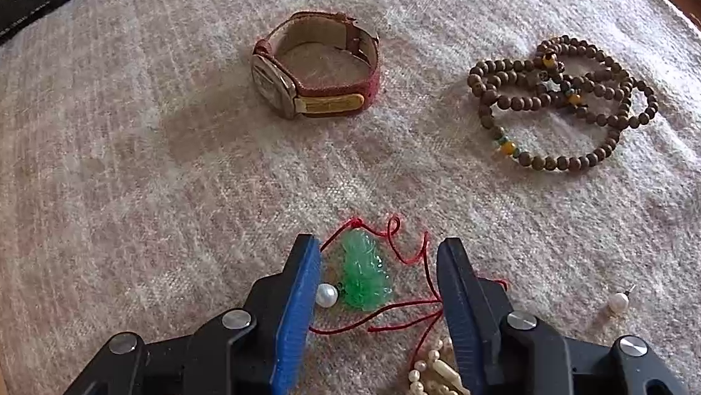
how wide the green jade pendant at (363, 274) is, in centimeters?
About 1.7 centimeters across.

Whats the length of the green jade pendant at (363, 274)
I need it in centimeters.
That's around 3.0 centimeters.

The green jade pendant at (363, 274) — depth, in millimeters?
131 millimeters.

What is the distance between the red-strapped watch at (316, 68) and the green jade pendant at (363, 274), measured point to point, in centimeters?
10.2 centimeters

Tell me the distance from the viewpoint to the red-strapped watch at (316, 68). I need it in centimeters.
Roughly 18.4 centimeters.

